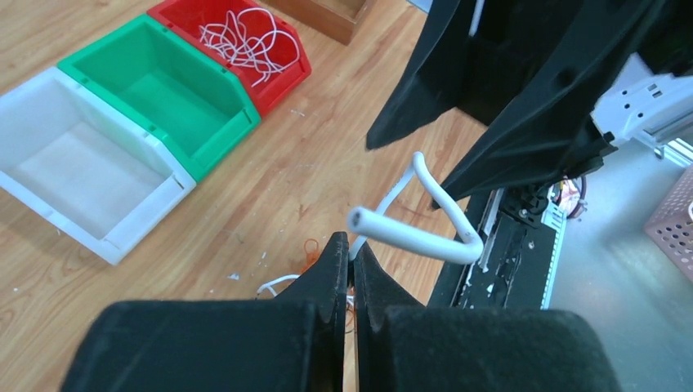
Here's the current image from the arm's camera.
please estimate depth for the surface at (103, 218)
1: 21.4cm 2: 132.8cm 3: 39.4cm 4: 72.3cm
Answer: 3: 39.4cm
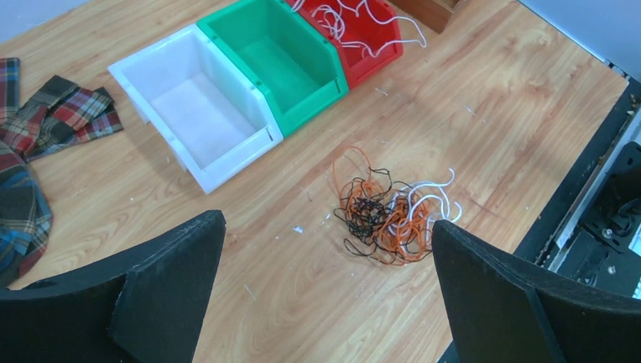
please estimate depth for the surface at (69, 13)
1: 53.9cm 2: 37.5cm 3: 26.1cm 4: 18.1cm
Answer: 1: 53.9cm
